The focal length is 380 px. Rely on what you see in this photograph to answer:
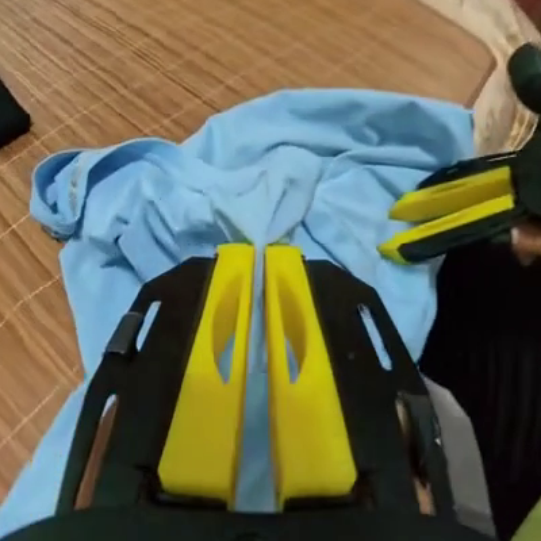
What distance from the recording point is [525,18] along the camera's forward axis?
0.652 m

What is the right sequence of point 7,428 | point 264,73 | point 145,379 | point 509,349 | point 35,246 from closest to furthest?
1. point 145,379
2. point 7,428
3. point 35,246
4. point 509,349
5. point 264,73

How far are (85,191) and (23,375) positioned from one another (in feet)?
0.462

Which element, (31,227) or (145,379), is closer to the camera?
(145,379)

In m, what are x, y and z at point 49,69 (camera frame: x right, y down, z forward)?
(-0.246, -0.223, 0.345)

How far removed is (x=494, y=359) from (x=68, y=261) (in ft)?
1.305

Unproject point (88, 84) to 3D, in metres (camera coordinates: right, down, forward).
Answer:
(-0.193, -0.198, 0.349)

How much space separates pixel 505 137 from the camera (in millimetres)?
595

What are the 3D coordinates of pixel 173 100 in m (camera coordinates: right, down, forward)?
(-0.100, -0.177, 0.366)

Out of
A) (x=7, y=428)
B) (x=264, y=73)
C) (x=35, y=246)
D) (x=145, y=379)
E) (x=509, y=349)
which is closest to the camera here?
(x=145, y=379)

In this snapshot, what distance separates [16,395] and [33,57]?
372mm

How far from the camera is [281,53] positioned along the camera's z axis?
44.3cm

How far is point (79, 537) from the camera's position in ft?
0.149

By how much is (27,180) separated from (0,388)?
0.589ft

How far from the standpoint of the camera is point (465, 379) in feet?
1.193

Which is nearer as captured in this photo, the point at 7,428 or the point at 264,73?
the point at 7,428

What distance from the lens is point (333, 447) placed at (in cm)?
6.9

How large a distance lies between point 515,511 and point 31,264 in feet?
1.574

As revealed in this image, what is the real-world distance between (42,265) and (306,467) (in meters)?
0.273

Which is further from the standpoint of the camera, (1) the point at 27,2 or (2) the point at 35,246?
(1) the point at 27,2

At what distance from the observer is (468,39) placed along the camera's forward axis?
2.062ft

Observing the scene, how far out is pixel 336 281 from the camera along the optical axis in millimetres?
108

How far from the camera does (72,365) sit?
0.790 feet
